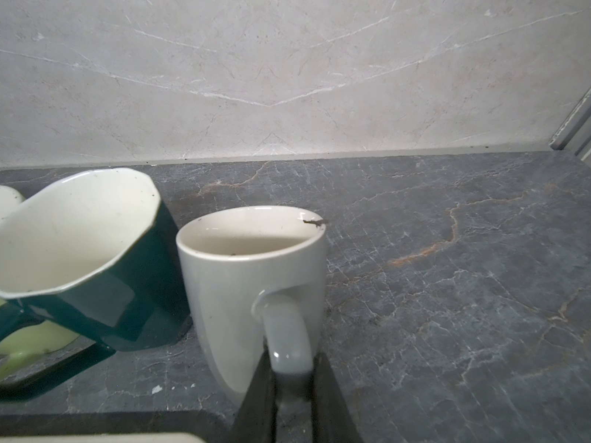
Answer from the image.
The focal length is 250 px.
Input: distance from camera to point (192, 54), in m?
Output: Close to 0.293 m.
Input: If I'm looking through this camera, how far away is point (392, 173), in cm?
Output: Depth: 33.0 cm.
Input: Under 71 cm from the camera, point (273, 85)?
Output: yes
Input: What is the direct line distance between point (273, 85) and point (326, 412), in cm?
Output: The distance is about 32.7 cm.
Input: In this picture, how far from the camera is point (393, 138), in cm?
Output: Depth: 36.3 cm.
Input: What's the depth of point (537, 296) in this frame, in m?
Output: About 0.215 m.
